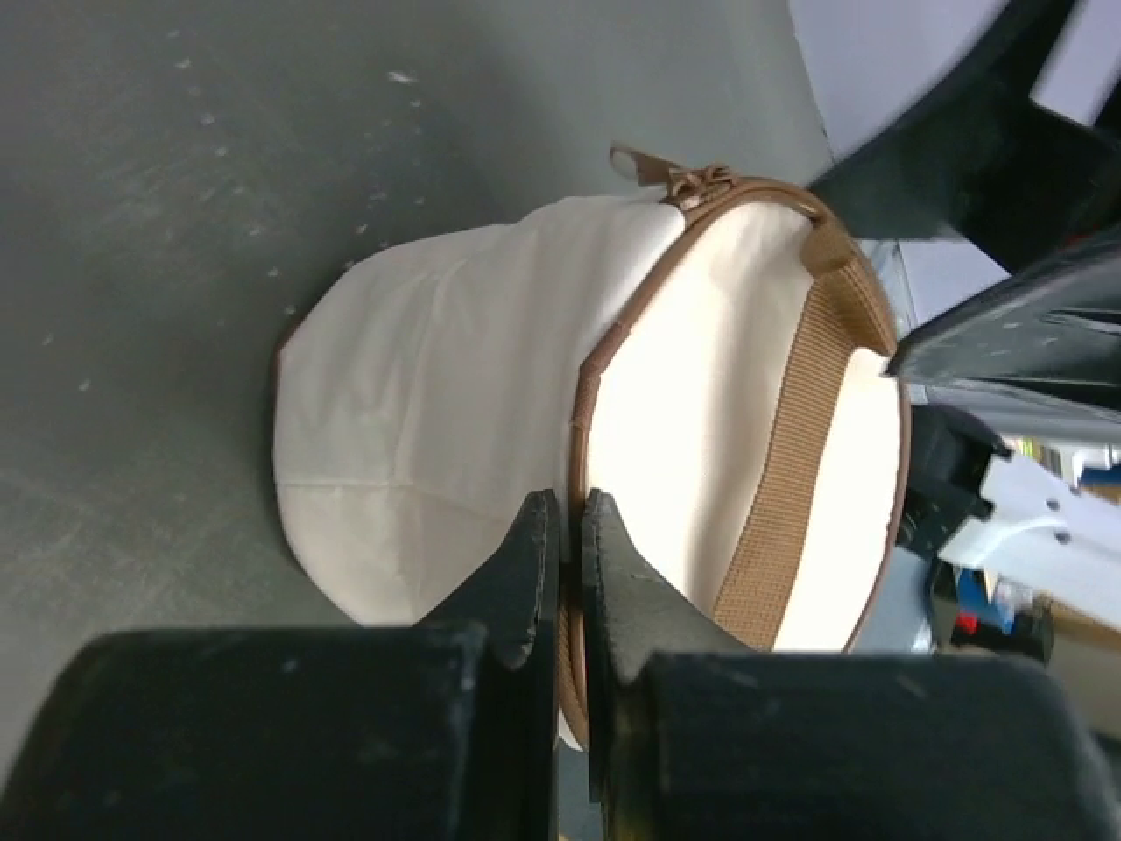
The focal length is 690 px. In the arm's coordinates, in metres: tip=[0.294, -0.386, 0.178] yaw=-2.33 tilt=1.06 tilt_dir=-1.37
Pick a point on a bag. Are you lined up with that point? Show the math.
Bag: at (430, 403)
Spot straight below the gripper: (431, 482)
Gap right in the image: about -0.002 m
Gap up in the image: about 0.021 m
Image right, in the arm's axes = (cos(yaw), sin(yaw)) = (cos(-2.33), sin(-2.33)) = (-0.688, -0.725)
Image up, in the arm's axes = (-sin(yaw), cos(yaw)) = (0.725, -0.688)
Move = gap right * image right + gap up * image up = -0.002 * (-0.688, -0.725) + 0.021 * (0.725, -0.688) = (0.017, -0.013) m
New position = tip + move = (0.294, -0.386) + (0.017, -0.013) = (0.311, -0.399) m
Length of the move = sqrt(0.017^2 + (-0.013)^2) = 0.021 m
Lined up (within 0.02 m)? 0.021 >= 0.02, so no
